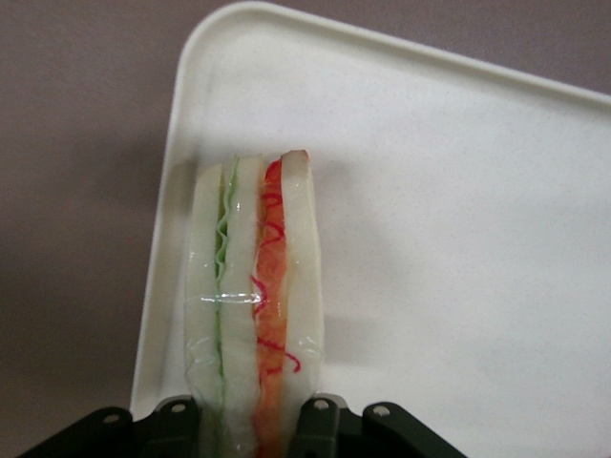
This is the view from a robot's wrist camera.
Which one is farther, camera-wise: the sandwich at [253, 306] or the point at [182, 248]? Answer in a sentence.
Answer:
The point at [182, 248] is the farther one.
How far does the cream tray at [458, 248] lie from the point of view of this shot? Tell me briefly.
Answer:
18.5 centimeters or so.
How far back from the lens is the point at [364, 307]? Tell me briefly.
Answer:
Depth: 19.7 centimeters.
Are the camera and the point at [317, 23] less than 10 centimeters apart? Reply YES or NO.
Answer:
NO.
Range to the point at [536, 251]? Tell me briefly.
Answer:
Depth: 18.4 centimeters.
What's the as-the-crow-flies distance from the point at [364, 307] to the point at [584, 299]? Tell me briefly.
Answer:
11.2 centimeters
